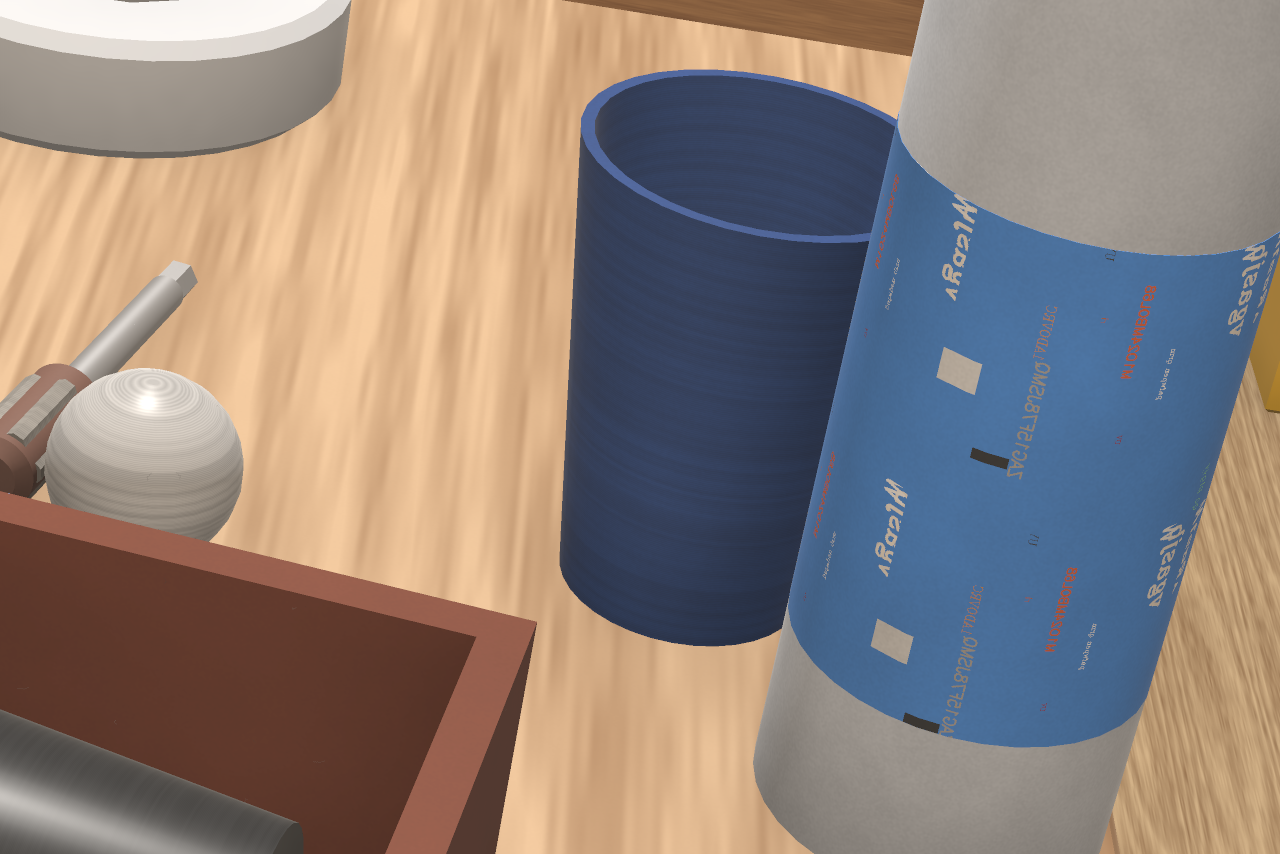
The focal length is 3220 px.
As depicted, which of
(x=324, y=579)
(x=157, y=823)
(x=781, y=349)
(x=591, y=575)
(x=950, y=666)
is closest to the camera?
(x=157, y=823)

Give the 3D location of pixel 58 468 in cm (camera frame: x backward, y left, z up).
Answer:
(-68.7, 12.4, -0.9)

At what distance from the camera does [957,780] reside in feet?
2.083

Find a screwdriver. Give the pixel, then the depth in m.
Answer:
(63, 383), 0.729 m

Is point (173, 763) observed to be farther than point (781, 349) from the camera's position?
No

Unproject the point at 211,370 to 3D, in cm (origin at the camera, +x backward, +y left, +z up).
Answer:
(-78.3, 10.4, 1.4)

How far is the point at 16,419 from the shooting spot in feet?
2.341

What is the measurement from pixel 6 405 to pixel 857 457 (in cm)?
20.8

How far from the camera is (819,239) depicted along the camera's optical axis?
653mm

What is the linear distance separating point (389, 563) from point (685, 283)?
10.9cm

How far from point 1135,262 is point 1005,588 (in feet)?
0.238

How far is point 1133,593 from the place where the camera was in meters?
0.620

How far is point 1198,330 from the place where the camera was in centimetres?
58.9

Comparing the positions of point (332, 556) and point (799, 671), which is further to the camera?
point (332, 556)

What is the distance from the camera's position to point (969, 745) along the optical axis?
2.069 ft

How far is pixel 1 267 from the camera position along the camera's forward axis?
2.655 feet

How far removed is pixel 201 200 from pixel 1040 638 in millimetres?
325

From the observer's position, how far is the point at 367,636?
1.887ft

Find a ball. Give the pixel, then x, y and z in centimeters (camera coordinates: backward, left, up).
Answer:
[147,454], at (-68.0, 10.4, -0.6)
